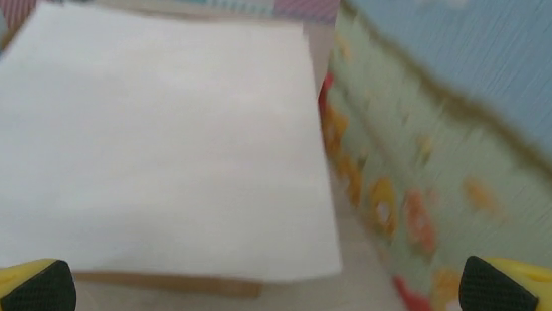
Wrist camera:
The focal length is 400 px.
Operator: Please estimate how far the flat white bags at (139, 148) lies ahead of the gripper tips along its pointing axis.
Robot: Approximately 0.130 m.
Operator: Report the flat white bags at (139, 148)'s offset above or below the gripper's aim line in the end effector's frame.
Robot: You'd move 0.036 m down.
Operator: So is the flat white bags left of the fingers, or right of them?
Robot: It's left for the flat white bags.
